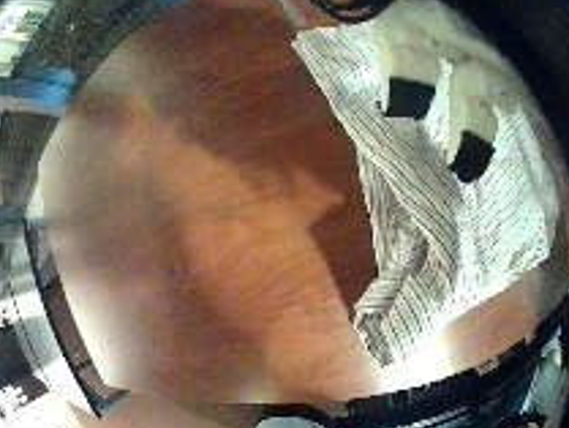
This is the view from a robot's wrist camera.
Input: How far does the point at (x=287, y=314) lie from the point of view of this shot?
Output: 7.0 inches.
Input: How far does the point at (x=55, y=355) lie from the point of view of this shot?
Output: 11.6 inches.
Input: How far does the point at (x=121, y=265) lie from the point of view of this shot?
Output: 8.6 inches.
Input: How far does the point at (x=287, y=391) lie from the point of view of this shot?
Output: 6.7 inches.
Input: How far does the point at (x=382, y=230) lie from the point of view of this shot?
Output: 6.4 inches.
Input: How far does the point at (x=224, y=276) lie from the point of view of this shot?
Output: 7.5 inches.
